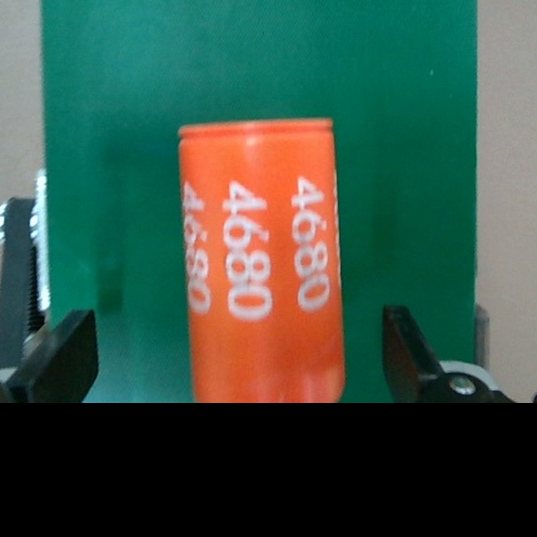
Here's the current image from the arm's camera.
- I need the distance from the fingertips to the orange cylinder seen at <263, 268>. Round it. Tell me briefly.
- Approximately 5 centimeters.
